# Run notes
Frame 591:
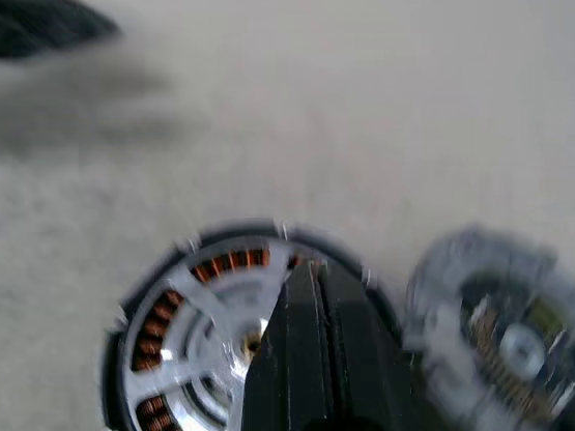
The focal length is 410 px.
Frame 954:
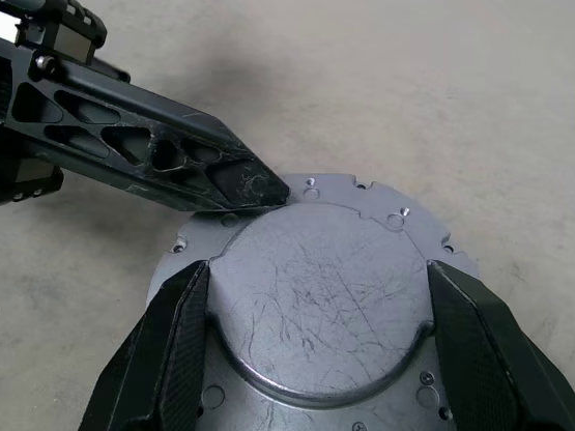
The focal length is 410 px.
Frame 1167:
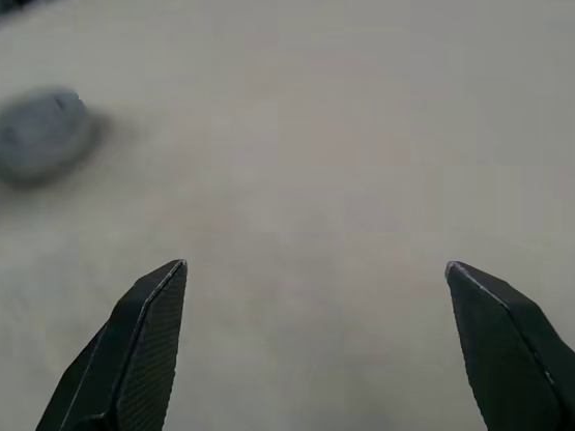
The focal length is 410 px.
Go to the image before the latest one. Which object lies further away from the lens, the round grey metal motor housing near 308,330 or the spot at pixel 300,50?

spot at pixel 300,50

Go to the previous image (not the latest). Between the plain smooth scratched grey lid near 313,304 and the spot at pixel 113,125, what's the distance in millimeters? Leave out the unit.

65

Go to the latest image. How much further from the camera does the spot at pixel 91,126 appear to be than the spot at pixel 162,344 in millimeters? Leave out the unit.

277

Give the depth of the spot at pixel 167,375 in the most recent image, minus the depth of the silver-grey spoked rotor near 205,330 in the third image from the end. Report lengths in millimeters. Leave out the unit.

-29

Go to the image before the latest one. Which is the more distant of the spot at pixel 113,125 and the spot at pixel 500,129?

spot at pixel 500,129

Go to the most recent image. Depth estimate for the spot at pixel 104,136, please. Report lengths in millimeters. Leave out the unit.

349

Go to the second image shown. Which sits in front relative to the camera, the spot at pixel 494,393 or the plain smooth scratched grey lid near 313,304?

spot at pixel 494,393

